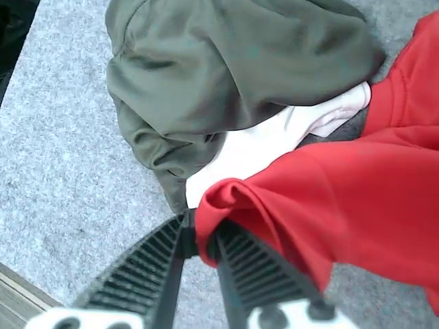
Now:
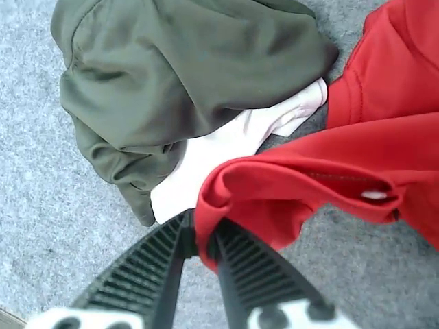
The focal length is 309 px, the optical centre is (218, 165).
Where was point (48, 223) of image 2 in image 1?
[81, 203]
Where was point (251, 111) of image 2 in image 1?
[293, 108]
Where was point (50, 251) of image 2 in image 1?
[81, 230]
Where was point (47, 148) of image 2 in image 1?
[86, 132]
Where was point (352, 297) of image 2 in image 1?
[379, 302]
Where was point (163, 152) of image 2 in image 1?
[205, 141]
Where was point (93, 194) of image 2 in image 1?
[127, 179]
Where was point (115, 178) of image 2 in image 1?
[154, 164]
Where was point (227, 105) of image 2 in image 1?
[272, 100]
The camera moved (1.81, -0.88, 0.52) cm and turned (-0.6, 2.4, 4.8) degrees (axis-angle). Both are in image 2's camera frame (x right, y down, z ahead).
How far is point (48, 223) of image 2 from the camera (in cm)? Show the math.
Same point in image 1: (81, 203)
Lens distortion: small
Corrected for the turn = (81, 203) rotated by (0.6, -2.4, -4.8) degrees = (69, 213)
Disparity in x = 69 − 48 = 21 px
Pixels from centre = 69 − 218 = -149 px
Depth = (focal length × move right − pixels from centre × move ahead) / disparity = (309 × 1.81 − (-149) × 0.52) / 21 = (559.29 − (-77.48)) / 21 = 636.77 / 21 = 30.3 cm
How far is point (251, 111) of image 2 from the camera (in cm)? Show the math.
Same point in image 1: (293, 108)
Lens distortion: small
Corrected for the turn = (293, 108) rotated by (0.6, -2.4, -4.8) degrees = (274, 100)
Disparity in x = 274 − 251 = 23 px
Pixels from centre = 274 − 218 = 56 px
Depth = (focal length × move right − pixels from centre × move ahead) / disparity = (309 × 1.81 − 56 × 0.52) / 23 = (559.29 − 29.12) / 23 = 530.17 / 23 = 23.1 cm
